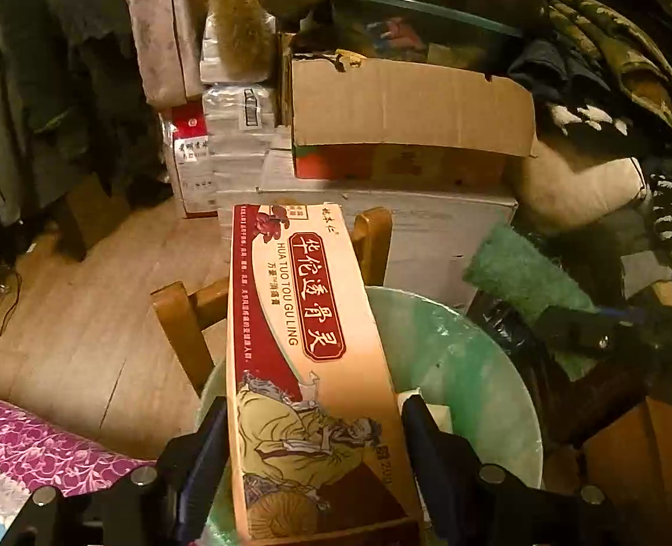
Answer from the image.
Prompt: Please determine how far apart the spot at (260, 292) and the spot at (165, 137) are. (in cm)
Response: 119.0 cm

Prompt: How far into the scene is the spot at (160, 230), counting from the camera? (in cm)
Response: 123.4 cm

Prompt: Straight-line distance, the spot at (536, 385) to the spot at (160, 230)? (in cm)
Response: 130.4 cm

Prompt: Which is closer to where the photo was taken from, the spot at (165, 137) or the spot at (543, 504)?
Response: the spot at (543, 504)

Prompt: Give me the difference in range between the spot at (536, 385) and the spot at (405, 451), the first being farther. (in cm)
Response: 57.9 cm

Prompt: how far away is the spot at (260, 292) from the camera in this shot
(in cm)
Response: 12.9 cm

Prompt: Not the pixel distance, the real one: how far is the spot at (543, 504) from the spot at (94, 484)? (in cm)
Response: 27.6 cm

